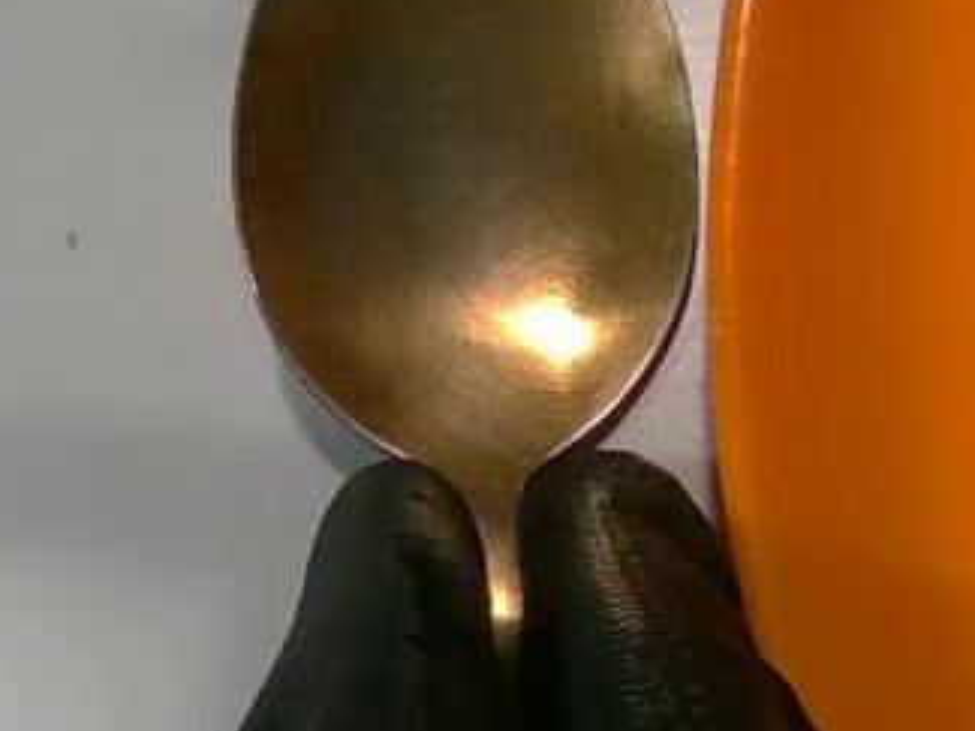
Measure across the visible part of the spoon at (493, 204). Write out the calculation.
Physical span: about 3.9 cm
Endpoints: (239, 204), (696, 204)
Apparent span = 696 - 239 = 457 px
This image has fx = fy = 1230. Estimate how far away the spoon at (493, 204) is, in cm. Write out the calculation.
Distance from the camera = focal length * physical span / apparent span = 1230 * 3.9 / 457 = 10.5 cm
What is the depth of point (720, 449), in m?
0.098
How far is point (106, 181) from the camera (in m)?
0.113
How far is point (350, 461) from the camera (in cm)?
10.9
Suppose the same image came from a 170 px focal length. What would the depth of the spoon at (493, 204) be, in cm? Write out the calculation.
Distance from the camera = focal length * physical span / apparent span = 170 * 3.9 / 457 = 1.5 cm
